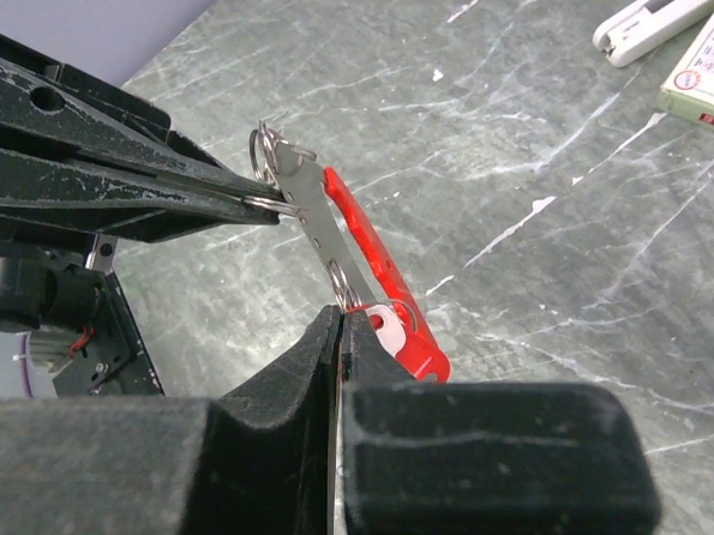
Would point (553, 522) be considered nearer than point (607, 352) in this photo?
Yes

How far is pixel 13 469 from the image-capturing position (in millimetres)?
32

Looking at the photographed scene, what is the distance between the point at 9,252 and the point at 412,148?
402mm

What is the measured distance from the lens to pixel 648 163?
39.4 centimetres

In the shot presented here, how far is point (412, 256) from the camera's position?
448 mm

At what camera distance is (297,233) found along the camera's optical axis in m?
0.50

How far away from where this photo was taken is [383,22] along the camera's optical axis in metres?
0.53

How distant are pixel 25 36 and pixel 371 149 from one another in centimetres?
45.3

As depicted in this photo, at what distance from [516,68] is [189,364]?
17.79 inches

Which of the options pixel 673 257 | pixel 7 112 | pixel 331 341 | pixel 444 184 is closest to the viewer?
pixel 331 341

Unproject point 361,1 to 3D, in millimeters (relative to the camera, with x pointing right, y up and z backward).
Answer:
(6, 312, -545)

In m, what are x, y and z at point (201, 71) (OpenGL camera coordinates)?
(-0.203, 0.255, -0.609)

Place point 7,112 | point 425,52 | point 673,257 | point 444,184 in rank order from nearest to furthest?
point 7,112 < point 673,257 < point 444,184 < point 425,52

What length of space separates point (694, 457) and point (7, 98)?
44.3 centimetres

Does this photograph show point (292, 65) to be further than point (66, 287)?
Yes

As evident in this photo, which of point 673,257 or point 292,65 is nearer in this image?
point 673,257

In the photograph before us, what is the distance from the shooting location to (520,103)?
0.45 m

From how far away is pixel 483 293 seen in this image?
41.7 cm

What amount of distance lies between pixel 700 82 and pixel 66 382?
69.6 centimetres

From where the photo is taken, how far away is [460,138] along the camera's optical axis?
1.509 ft

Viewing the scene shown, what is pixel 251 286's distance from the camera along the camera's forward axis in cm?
50.2

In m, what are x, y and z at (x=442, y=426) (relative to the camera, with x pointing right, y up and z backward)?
(0.006, -0.011, -0.032)

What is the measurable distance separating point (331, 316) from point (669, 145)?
1.289ft
